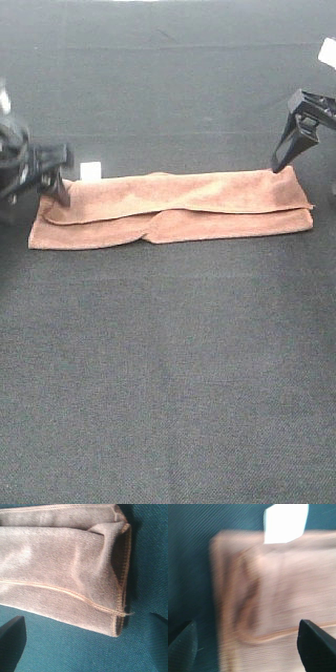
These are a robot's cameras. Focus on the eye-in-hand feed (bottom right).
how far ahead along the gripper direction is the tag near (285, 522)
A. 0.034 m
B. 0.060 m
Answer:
B
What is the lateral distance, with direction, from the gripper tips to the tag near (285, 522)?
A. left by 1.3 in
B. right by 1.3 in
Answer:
B
